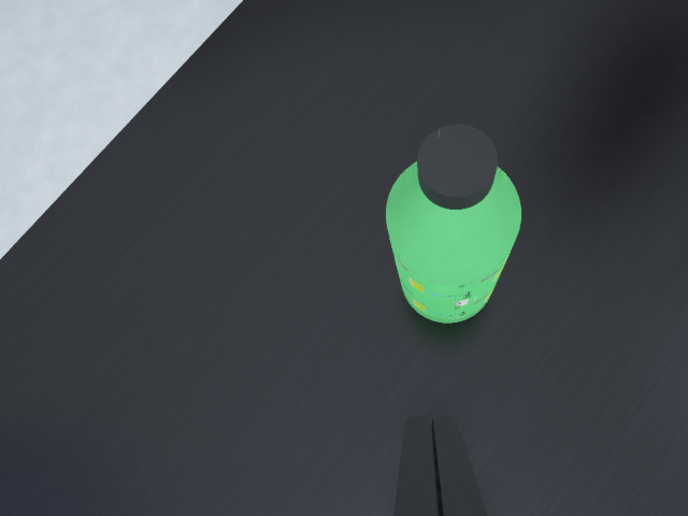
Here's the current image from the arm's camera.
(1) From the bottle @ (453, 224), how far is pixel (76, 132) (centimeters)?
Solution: 162.0 cm.
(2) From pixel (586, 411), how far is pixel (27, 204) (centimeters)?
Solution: 160.1 cm.
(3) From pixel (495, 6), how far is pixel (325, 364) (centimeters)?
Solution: 30.5 cm.
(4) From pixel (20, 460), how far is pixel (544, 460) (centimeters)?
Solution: 34.7 cm.
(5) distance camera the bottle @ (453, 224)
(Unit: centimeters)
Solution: 22.5 cm.
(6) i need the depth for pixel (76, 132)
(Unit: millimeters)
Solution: 1595 mm.
